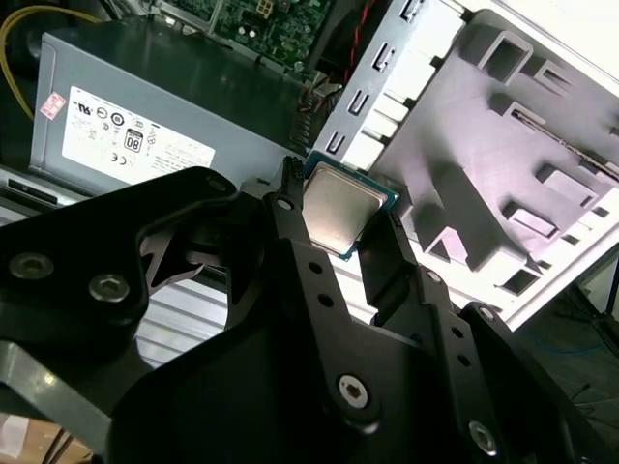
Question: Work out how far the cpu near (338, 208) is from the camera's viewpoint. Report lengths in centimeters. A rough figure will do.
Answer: About 15 cm

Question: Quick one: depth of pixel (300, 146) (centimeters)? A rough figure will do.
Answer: About 22 cm

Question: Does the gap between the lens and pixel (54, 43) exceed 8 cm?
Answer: Yes

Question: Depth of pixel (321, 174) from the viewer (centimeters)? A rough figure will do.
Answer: About 14 cm

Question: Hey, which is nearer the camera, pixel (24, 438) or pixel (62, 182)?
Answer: Pixel (62, 182)

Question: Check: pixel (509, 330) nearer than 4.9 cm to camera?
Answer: No

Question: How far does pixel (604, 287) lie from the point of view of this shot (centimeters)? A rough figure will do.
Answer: About 133 cm

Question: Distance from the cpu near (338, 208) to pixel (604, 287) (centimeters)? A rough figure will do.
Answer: About 158 cm

